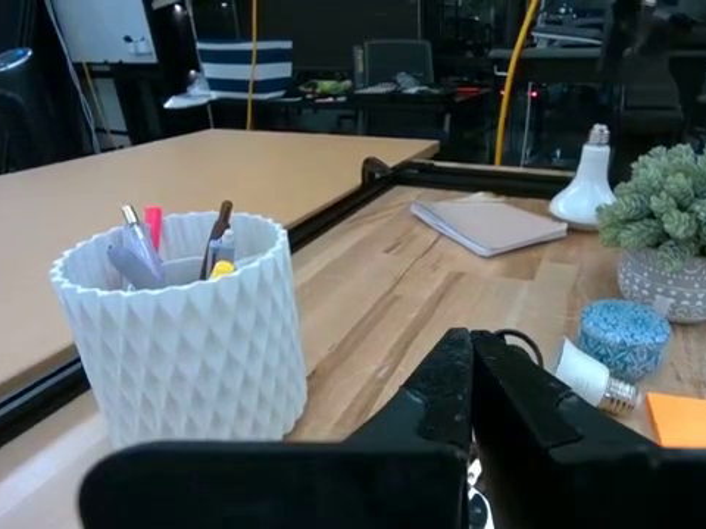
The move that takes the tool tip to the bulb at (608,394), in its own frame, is 5 inches to the right, 5 inches down and 7 inches forward.
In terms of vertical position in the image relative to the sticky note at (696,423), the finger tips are further up.
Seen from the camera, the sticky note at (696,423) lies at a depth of 12 inches.
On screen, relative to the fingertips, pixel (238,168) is higher.
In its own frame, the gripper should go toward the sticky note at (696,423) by 7 inches to the right and 5 inches down.
